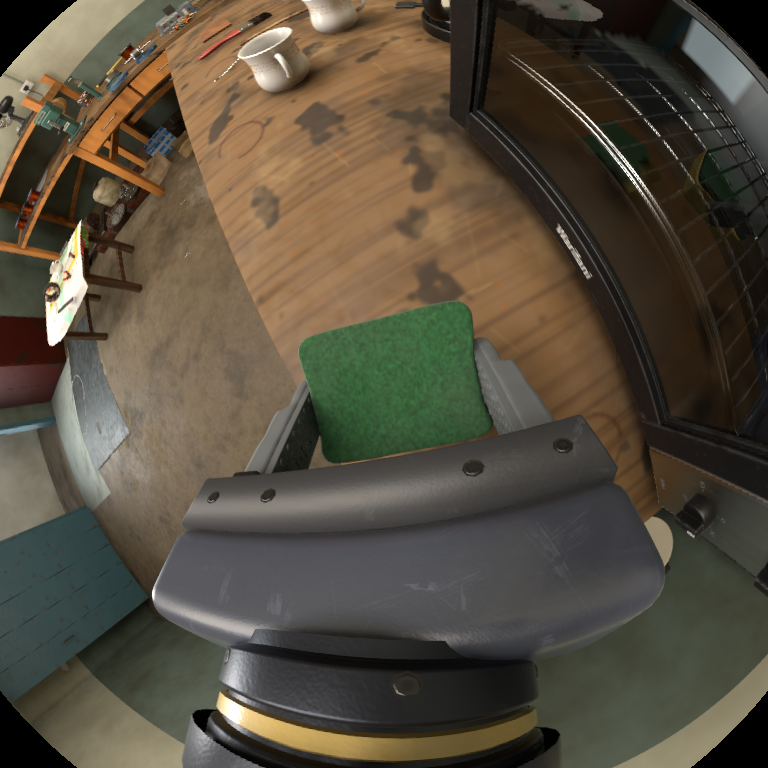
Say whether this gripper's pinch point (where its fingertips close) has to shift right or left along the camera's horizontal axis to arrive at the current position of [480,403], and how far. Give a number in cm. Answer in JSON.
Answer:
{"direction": "right", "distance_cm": 3.8}

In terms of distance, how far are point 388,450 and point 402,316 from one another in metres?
0.064

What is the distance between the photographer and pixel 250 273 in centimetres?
25.6

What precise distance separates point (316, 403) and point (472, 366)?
0.249ft

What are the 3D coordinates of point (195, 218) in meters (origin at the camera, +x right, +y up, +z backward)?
(-1.047, 0.919, -1.233)

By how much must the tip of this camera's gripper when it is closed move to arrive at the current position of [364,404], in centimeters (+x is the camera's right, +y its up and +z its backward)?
(-1.5, -1.5, 1.5)

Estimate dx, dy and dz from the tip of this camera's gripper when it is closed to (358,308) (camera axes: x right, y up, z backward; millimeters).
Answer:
(-27, 58, -87)

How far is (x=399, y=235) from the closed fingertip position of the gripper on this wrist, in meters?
0.144

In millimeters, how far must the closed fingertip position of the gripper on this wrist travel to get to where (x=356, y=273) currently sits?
127

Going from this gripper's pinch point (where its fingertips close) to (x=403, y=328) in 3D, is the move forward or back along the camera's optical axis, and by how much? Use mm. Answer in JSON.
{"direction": "back", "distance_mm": 19}

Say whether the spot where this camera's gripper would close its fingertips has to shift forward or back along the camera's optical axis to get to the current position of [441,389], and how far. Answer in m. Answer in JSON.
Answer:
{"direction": "back", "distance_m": 0.022}

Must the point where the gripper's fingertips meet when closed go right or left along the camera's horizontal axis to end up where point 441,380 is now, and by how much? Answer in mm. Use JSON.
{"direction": "right", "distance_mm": 20}

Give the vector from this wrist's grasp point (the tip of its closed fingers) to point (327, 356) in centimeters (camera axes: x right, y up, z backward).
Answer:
(-3.3, 0.8, 1.5)

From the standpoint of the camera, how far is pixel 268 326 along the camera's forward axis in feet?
0.843

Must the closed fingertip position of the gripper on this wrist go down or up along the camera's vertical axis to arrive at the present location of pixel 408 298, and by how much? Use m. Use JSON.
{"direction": "up", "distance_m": 0.065}

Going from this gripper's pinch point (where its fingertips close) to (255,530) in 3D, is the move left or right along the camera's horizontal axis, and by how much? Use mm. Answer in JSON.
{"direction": "left", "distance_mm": 36}

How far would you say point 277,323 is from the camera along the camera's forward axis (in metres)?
0.255

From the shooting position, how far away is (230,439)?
1.272 metres

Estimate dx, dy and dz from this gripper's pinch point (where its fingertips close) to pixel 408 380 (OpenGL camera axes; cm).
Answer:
(0.6, -0.4, 1.8)

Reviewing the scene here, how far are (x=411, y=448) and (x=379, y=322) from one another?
6.2 centimetres
